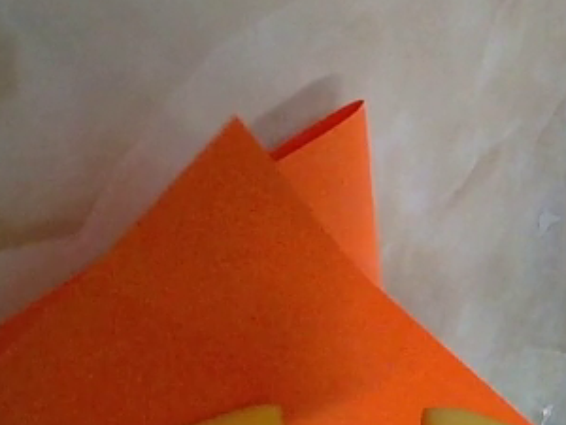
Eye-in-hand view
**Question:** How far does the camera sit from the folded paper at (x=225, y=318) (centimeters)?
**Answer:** Approximately 9 cm.

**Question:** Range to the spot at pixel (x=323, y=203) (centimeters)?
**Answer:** The camera is 10 cm from the spot at pixel (x=323, y=203).

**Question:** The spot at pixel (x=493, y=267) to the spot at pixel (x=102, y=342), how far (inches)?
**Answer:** Estimated: 4 in.

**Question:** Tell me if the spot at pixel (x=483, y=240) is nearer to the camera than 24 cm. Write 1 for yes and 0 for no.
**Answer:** 1

